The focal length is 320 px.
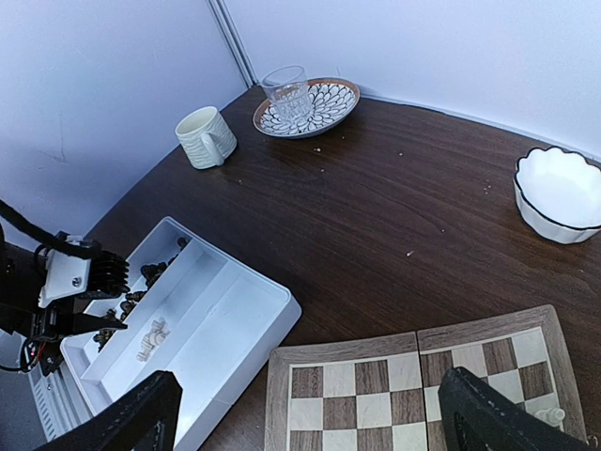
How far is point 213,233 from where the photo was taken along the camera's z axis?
46.8cm

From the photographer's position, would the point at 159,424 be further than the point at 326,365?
No

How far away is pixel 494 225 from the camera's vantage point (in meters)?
0.339

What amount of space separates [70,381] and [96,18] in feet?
2.271

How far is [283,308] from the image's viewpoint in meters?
0.308

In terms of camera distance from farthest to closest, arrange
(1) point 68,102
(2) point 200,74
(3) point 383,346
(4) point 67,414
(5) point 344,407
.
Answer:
1. (2) point 200,74
2. (1) point 68,102
3. (4) point 67,414
4. (3) point 383,346
5. (5) point 344,407

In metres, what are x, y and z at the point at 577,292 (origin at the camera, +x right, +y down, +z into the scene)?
(0.294, 0.075, 0.251)

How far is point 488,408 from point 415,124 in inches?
19.87

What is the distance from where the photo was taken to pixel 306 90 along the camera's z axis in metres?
0.544

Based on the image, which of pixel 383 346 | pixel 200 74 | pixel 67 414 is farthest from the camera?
pixel 200 74

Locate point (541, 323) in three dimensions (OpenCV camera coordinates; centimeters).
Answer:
(22.0, 9.4, 23.0)

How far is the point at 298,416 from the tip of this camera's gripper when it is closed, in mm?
196

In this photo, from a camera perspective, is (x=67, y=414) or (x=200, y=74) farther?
(x=200, y=74)

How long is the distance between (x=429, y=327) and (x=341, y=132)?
0.365 meters

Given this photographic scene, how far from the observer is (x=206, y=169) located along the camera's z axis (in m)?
0.589

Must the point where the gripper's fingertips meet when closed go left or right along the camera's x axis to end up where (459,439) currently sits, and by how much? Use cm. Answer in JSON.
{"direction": "right", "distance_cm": 4.8}

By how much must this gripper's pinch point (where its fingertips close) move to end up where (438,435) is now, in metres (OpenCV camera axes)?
(0.107, 0.118, 0.112)

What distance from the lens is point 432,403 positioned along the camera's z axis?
223mm

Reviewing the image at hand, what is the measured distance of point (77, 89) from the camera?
0.516 m

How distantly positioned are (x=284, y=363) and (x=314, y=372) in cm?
3.2

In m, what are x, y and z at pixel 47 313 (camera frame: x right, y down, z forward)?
(-0.222, 0.078, 0.205)

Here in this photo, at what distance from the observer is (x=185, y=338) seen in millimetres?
352

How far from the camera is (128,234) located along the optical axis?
0.536 m

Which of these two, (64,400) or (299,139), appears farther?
(299,139)

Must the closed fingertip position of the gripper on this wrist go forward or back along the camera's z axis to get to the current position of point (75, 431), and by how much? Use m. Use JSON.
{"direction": "back", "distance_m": 0.041}

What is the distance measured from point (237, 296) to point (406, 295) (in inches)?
7.82

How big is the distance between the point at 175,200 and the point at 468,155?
501mm
